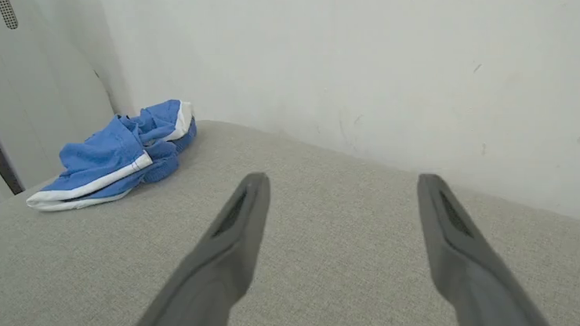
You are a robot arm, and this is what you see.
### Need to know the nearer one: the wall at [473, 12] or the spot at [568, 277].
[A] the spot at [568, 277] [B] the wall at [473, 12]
A

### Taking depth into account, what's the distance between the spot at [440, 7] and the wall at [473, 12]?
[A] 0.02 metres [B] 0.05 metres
B

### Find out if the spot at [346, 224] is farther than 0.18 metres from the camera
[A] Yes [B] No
A

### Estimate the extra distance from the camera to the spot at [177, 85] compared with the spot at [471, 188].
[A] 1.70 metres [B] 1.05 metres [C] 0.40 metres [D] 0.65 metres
C

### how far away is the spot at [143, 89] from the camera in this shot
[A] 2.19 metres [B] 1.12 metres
B

